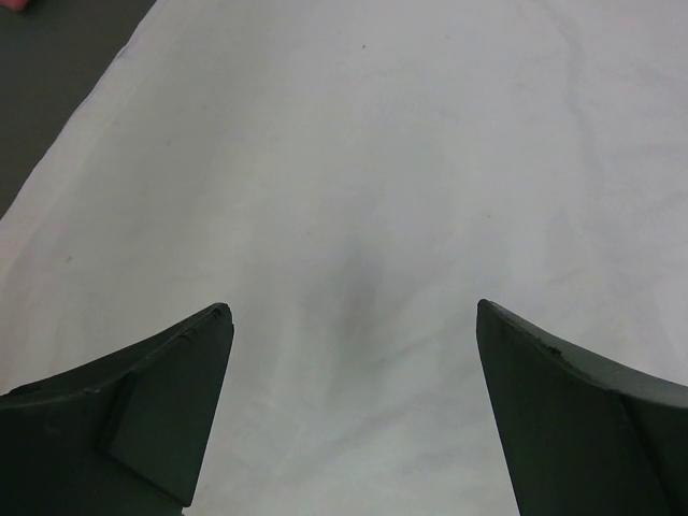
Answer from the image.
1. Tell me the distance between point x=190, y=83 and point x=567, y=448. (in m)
roughly 0.269 meters
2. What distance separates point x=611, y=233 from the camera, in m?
roughly 0.247 meters
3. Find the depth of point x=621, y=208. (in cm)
roughly 25.0 centimeters
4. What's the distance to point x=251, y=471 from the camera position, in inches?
roughly 8.7 inches
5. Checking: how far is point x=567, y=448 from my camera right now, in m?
roughly 0.085 meters
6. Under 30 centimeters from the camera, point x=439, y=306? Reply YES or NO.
YES
